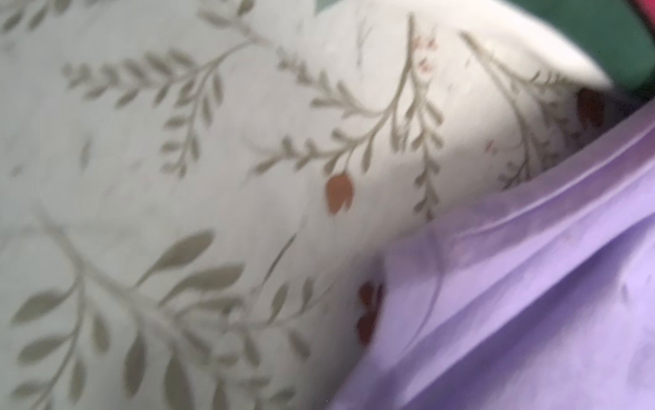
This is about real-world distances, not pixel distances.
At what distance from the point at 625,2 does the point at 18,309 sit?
0.467ft

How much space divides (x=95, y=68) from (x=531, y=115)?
12.1 cm

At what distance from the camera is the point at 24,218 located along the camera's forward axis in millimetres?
84

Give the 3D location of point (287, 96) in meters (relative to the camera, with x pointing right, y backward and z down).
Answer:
(-0.009, -0.106, -0.024)

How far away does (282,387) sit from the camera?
0.096 meters

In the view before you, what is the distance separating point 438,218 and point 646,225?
0.242ft

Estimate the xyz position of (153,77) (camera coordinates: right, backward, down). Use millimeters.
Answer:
(-37, -95, -25)

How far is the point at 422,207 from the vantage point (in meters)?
0.116

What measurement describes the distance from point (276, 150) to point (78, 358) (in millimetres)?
58

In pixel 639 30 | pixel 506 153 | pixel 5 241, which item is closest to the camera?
pixel 5 241

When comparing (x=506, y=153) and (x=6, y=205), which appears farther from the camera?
(x=506, y=153)

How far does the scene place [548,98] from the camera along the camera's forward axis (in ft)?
0.452

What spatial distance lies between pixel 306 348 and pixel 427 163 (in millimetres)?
58

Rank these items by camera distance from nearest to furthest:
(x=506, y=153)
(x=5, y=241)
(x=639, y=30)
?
(x=5, y=241)
(x=639, y=30)
(x=506, y=153)

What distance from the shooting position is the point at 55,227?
3.36 inches

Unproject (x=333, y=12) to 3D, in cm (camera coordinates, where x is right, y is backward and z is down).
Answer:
(0.2, -11.3, -4.6)

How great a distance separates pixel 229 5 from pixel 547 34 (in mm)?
84

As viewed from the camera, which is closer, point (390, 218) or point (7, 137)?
point (7, 137)

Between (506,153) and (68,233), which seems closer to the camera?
(68,233)

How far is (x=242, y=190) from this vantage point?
0.099 meters

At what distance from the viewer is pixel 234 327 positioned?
9.4 cm

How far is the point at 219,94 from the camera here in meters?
0.100

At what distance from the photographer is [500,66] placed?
131 mm
